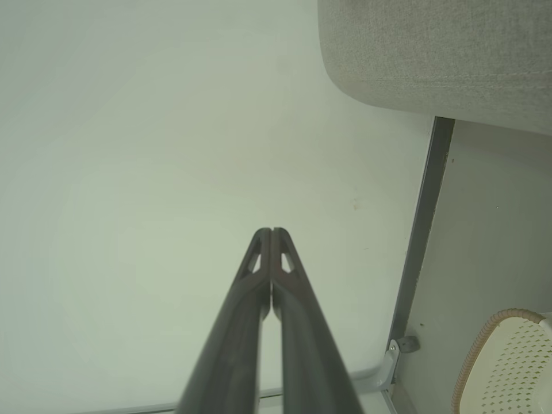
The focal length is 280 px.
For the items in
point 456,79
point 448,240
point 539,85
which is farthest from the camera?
point 448,240

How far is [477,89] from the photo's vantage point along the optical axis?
18.0 centimetres

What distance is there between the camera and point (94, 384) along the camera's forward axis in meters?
0.770

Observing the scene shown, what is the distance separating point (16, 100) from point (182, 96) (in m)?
0.275

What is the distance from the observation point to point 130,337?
0.713m

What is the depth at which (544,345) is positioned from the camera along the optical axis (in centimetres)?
40.0

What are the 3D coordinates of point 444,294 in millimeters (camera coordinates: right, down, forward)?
(430, 222, 679)

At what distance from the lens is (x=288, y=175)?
0.616m

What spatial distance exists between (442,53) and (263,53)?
394 millimetres

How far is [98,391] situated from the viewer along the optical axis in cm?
78.4

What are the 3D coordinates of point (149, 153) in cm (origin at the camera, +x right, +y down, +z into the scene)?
(-24.3, -10.3, 55.5)

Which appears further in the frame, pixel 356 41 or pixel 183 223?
pixel 183 223

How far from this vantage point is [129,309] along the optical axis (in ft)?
2.228

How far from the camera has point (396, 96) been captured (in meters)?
0.296

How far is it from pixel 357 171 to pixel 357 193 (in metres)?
0.053

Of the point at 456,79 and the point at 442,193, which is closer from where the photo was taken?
the point at 456,79

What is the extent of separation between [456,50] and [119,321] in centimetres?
81.7

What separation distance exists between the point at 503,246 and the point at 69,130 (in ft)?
2.745

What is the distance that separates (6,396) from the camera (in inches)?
29.15

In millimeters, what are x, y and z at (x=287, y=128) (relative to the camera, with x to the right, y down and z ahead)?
(23, -157, 577)

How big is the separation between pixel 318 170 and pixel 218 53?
0.293 meters

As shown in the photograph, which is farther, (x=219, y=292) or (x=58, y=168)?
(x=219, y=292)

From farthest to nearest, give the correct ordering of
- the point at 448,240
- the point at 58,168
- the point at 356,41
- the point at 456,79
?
1. the point at 448,240
2. the point at 58,168
3. the point at 356,41
4. the point at 456,79
